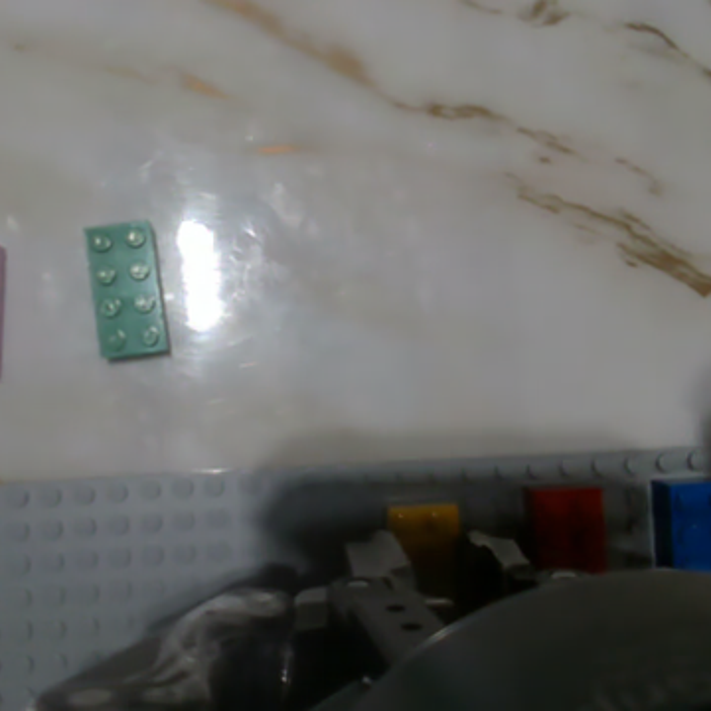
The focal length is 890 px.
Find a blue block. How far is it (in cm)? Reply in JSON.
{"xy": [692, 504], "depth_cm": 21.1}
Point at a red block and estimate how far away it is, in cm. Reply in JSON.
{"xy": [565, 510], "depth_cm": 21.4}
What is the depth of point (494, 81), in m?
0.228
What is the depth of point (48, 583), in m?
0.217
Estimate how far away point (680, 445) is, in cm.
22.6
